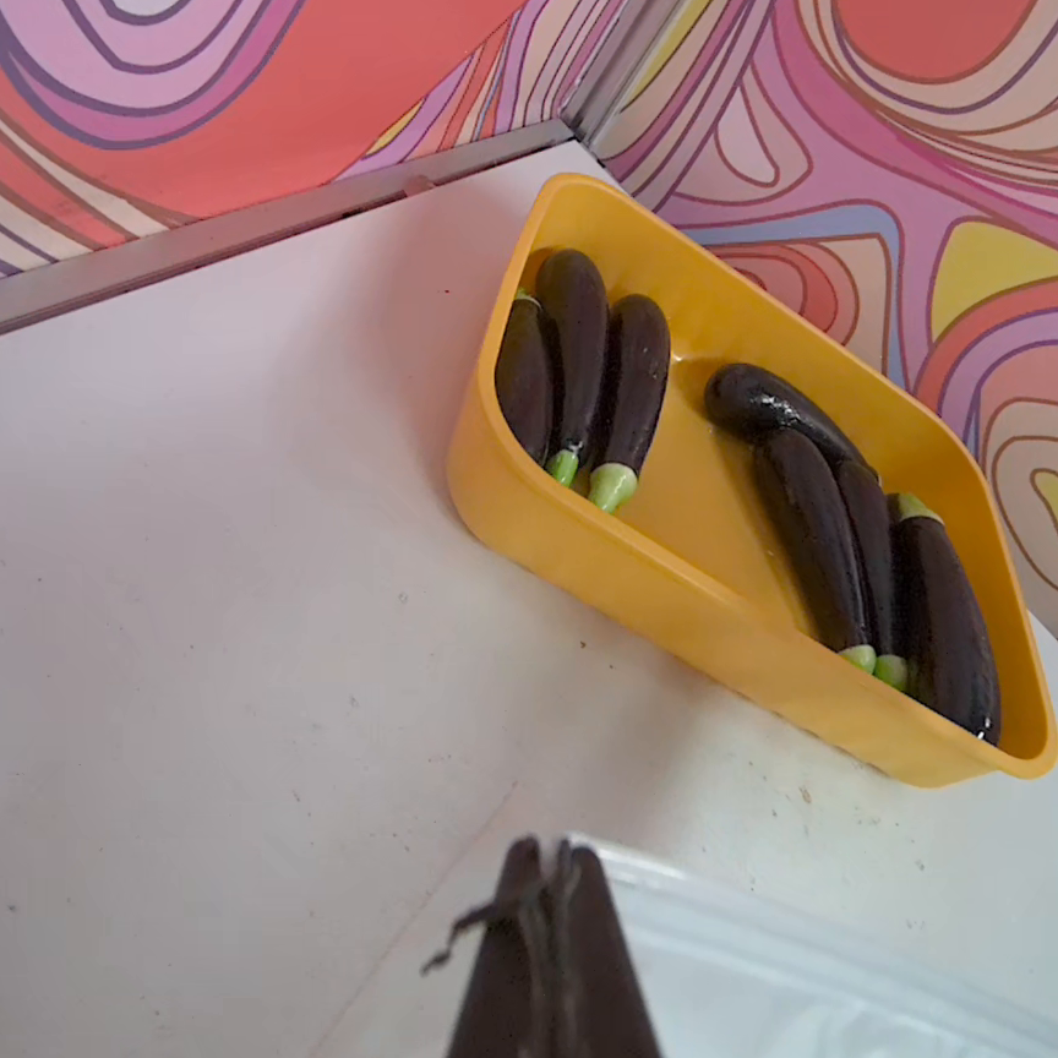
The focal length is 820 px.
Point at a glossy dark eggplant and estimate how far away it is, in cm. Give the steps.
Position in the image: (752, 403)
Opposite edges: (708, 384), (855, 445)
Span in pixels = sqrt((855 - 708)**2 + (445 - 384)**2) = 159 px
Real span ~ 10.6 cm
Distance from the camera = focal length * real span / span in pixels = 820 * 10.6 / 159 = 54.7 cm
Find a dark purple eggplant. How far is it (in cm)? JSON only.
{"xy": [638, 322], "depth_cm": 49.2}
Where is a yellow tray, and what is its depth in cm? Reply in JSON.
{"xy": [679, 567], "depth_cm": 35.6}
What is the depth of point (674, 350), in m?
0.554
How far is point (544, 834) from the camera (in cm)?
32.2
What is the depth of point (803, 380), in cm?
54.9
